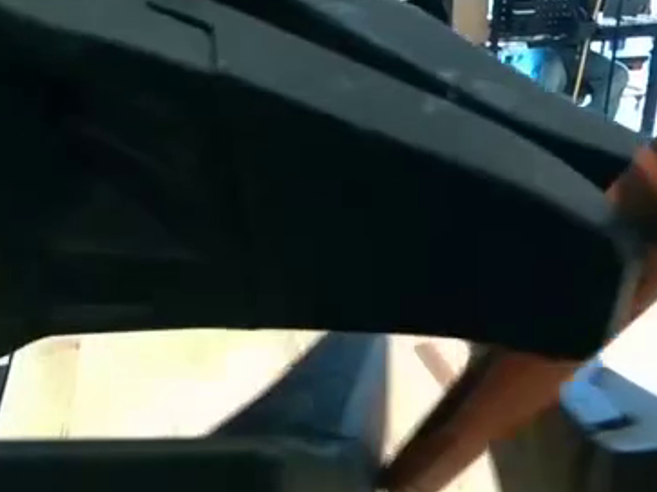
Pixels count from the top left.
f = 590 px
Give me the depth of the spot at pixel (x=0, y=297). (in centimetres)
7.7 cm
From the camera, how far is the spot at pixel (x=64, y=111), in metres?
0.062 m
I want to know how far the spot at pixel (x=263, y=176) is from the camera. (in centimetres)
5.4 cm
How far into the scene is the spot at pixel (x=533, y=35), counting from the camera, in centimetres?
232.6 cm
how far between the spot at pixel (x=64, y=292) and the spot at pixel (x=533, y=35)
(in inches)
101.2 in
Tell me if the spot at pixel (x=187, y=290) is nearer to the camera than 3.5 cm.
no
